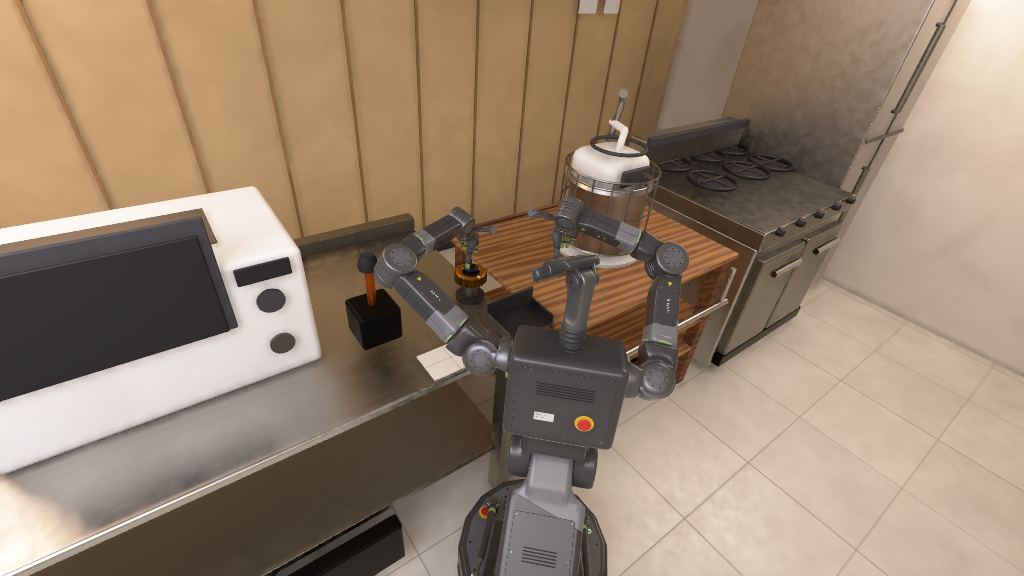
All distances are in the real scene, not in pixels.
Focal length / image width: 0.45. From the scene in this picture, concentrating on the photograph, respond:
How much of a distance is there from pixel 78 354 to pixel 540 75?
316.8 centimetres

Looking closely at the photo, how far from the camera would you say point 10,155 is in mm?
2038

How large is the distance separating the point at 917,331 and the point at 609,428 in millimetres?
3299

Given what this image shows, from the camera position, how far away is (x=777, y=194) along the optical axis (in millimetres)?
2680

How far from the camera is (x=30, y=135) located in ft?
6.704

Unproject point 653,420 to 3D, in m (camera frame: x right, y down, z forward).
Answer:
(0.733, 0.686, 2.469)

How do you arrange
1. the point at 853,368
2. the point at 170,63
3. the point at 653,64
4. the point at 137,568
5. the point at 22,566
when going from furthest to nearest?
the point at 653,64
the point at 853,368
the point at 170,63
the point at 137,568
the point at 22,566

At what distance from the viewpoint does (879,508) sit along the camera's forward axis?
215.1 cm

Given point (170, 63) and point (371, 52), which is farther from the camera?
point (371, 52)

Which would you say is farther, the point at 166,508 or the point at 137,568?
the point at 137,568

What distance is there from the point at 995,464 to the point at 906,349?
0.869m

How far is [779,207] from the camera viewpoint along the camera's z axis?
2533 mm

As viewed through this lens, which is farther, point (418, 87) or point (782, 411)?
point (418, 87)

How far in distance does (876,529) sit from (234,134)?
3579 millimetres

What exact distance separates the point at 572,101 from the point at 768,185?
166.6 cm

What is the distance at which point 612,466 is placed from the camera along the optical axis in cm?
222.7

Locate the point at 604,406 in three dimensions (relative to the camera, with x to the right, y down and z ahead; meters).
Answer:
(0.224, 0.286, 1.153)

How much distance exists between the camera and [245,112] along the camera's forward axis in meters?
2.475

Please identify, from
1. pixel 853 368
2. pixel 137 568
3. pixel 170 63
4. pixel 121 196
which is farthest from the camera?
pixel 853 368

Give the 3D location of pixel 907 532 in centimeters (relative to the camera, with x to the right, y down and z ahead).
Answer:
(171.4, 106.0, 206.7)

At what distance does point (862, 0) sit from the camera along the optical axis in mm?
2560

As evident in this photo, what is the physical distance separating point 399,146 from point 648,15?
7.582 ft

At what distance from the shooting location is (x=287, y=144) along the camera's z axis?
2.675 meters
